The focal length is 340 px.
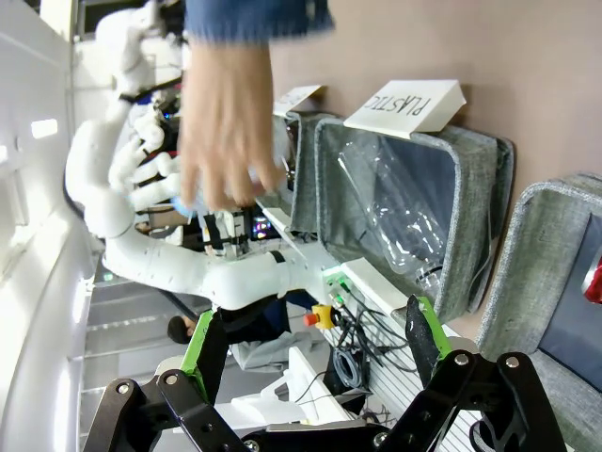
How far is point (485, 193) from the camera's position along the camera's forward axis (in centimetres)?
30.4

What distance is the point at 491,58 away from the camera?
309 millimetres

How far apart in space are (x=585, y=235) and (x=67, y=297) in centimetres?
438.4

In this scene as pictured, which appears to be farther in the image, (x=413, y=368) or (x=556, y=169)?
(x=413, y=368)

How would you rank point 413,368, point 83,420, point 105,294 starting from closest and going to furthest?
point 413,368 → point 83,420 → point 105,294

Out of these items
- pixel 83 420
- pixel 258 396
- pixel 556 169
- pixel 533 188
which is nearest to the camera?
pixel 533 188

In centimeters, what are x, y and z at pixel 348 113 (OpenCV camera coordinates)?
(8.6, -21.5, 59.0)

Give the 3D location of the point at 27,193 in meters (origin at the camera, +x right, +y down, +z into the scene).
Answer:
(-2.736, -0.391, 2.641)

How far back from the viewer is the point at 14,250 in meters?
2.259

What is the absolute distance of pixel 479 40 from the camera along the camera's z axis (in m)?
0.315

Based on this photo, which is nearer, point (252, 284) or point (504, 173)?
point (504, 173)

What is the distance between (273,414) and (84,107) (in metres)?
5.393

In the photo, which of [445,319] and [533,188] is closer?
[533,188]

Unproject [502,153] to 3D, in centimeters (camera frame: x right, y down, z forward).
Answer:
(21.4, -8.3, 31.5)

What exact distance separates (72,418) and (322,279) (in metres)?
3.225

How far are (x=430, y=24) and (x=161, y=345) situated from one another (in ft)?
13.040

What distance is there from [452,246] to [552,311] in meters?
0.136

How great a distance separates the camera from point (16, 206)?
229.7 centimetres

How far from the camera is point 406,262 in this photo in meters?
0.500

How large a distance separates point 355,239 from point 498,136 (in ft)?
1.047

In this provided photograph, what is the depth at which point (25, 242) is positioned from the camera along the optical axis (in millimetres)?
2476

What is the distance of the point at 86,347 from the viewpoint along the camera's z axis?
330.7cm

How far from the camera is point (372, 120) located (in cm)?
39.0
